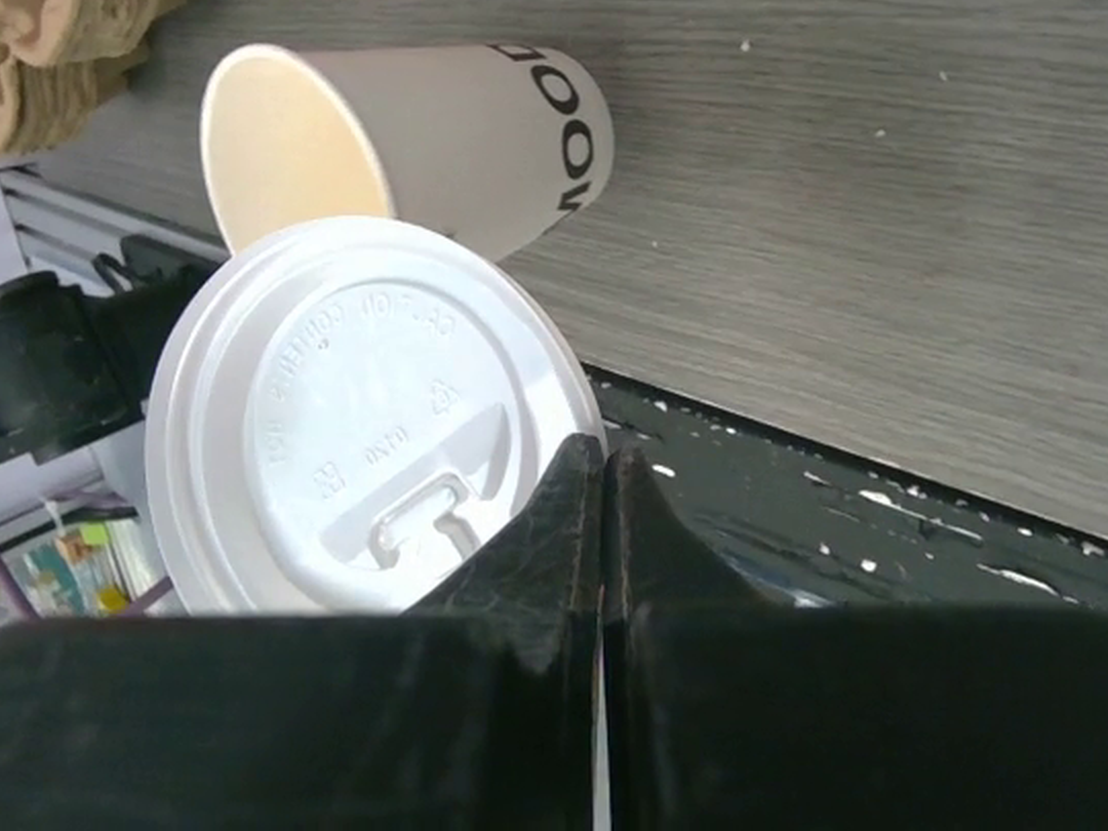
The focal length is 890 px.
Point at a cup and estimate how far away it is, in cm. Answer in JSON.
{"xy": [444, 138], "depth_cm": 24.0}
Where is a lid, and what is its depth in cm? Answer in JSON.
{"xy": [370, 394], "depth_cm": 16.2}
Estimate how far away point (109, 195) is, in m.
0.589
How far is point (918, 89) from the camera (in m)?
0.241
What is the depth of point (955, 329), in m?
0.260
